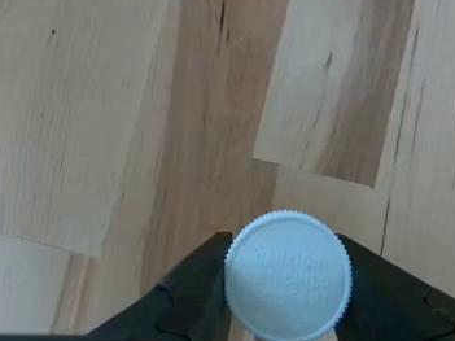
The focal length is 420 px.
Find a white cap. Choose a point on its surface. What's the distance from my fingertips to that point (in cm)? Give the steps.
Where the fingertips would meet: at (286, 254), depth ≈ 11.0 cm
White cap: at (287, 261), depth ≈ 8.7 cm
Ahead = object depth − fingertip depth = 8.7 − 11.0 = -2.3 cm
Right of the fingertips ≈ -0.2 cm
Down from the fingertips ≈ -0.3 cm
Distance = √(ahead² + right² + down²) = √((-2.3)² + (-0.2)² + (-0.3)²) = 2.3 cm
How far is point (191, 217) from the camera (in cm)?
15.0
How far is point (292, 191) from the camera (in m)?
0.149
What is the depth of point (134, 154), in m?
0.153
